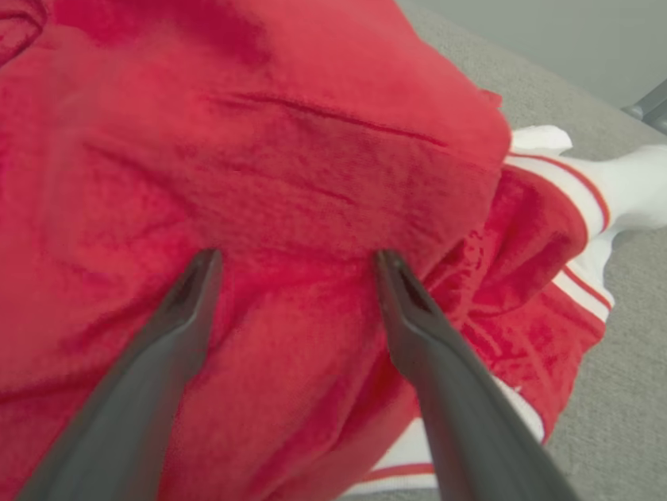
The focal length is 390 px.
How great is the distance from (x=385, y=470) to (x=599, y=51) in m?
0.663

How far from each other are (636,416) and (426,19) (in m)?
0.273

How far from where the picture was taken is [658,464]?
0.166 metres

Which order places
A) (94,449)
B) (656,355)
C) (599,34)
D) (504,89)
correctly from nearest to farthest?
(94,449) < (656,355) < (504,89) < (599,34)

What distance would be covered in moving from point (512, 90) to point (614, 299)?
148 millimetres

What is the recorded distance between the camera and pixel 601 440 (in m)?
0.162

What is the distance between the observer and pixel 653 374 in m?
0.185

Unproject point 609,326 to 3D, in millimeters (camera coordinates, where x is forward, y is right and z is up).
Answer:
(189, 124, -34)

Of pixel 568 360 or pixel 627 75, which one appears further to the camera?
pixel 627 75

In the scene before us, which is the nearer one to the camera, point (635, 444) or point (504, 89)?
point (635, 444)

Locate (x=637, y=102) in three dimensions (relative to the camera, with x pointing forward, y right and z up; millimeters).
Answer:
(614, 453, 221)

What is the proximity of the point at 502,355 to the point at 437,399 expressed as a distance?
0.296 feet

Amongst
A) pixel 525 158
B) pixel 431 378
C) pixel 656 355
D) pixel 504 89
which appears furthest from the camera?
pixel 504 89

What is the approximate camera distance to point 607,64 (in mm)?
576

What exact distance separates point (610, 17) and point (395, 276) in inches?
24.97

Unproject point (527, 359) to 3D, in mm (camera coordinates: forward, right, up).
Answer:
(156, 73, -41)

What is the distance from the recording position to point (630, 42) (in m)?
0.548

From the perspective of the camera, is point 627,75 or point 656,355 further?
point 627,75

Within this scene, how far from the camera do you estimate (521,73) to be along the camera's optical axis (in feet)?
0.949

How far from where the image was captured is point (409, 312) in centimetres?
8.5

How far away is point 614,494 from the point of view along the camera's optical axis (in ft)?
0.506

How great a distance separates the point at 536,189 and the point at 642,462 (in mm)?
118

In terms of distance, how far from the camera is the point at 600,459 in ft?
0.519
